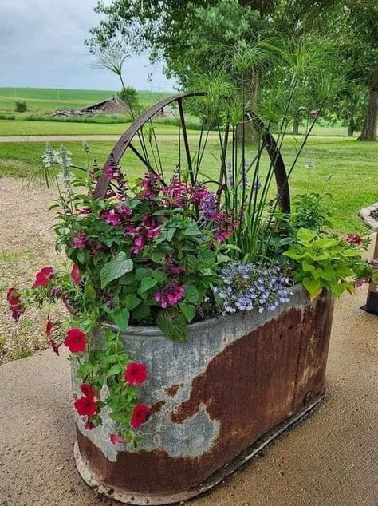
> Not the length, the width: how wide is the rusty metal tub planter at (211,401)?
About 52 centimeters
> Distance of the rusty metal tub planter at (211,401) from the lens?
About 226 centimeters
